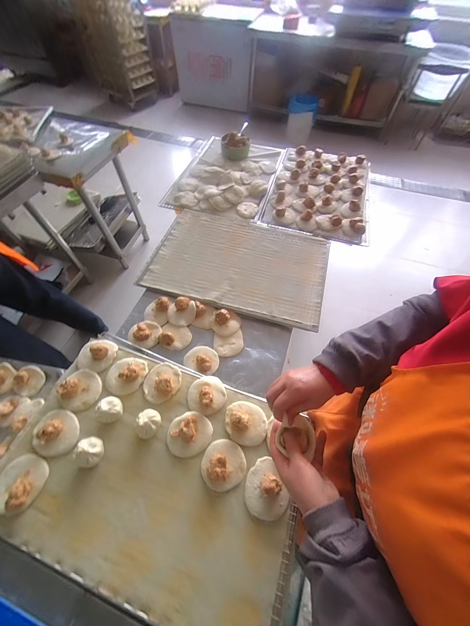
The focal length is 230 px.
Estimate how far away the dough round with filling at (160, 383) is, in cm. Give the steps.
Edge pixels: (161, 363), (161, 403)
Actual span ≈ 9.7 cm
Apparent span = 403 − 363 = 40 px
Depth = focal length × actual span / apparent span = 230 × 9.7 / 40 = 55.8 cm
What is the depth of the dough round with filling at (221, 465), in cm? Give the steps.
Edge pixels: (223, 438), (223, 492)
Actual span ≈ 11.2 cm
Apparent span = 492 − 438 = 54 px
Depth = focal length × actual span / apparent span = 230 × 11.2 / 54 = 47.7 cm
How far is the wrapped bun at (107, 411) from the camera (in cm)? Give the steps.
Edge pixels: (94, 409), (123, 409)
Actual span ≈ 6.3 cm
Apparent span = 123 − 94 = 29 px
Depth = focal length × actual span / apparent span = 230 × 6.3 / 29 = 50.0 cm
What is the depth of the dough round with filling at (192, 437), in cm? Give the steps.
Edge pixels: (166, 434), (212, 434)
Actual span ≈ 10.0 cm
Apparent span = 212 − 166 = 46 px
Depth = focal length × actual span / apparent span = 230 × 10.0 / 46 = 50.0 cm
